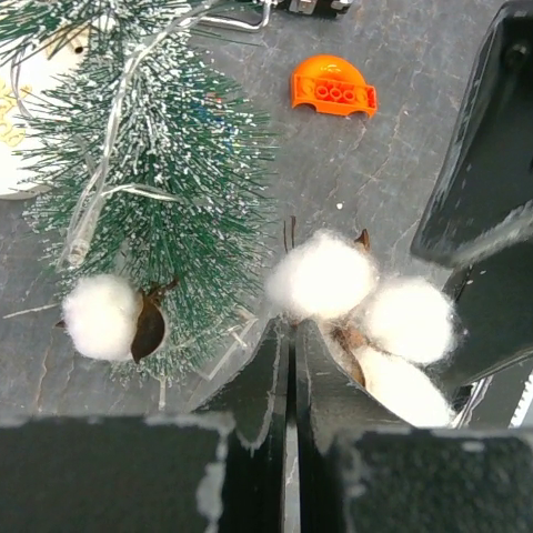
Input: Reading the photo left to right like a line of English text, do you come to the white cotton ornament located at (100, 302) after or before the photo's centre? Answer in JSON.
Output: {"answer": "before"}
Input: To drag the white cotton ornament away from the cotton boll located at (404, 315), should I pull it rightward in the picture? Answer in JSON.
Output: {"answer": "no"}
